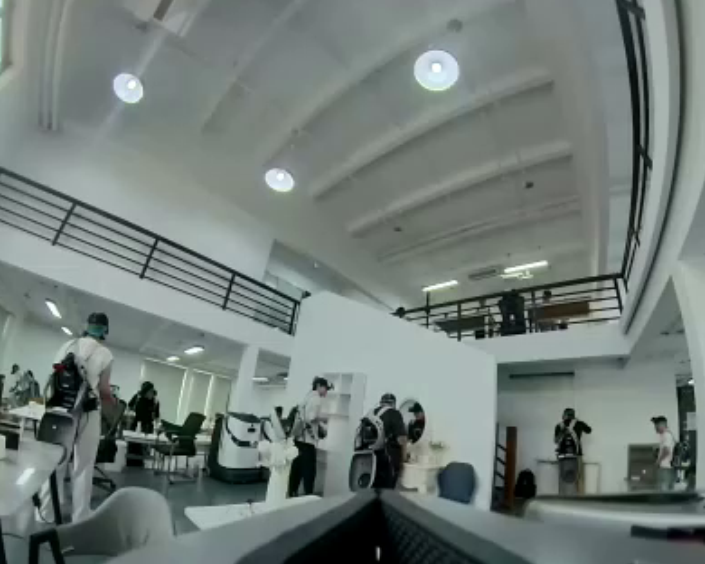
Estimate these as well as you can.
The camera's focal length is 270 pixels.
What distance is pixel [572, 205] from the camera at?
541.2 cm
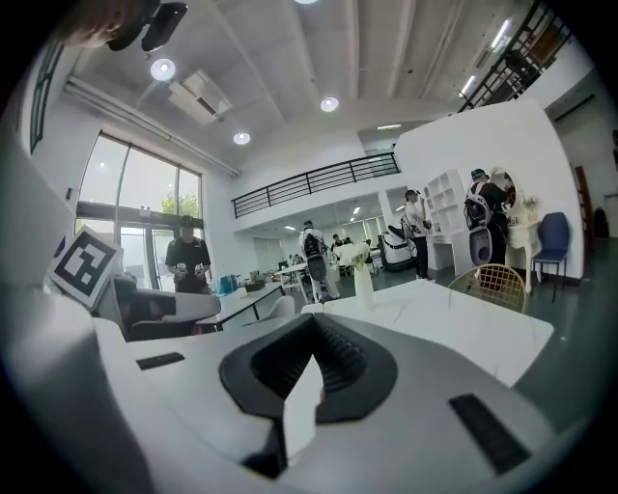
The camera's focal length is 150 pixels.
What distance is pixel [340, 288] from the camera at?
342.3 cm
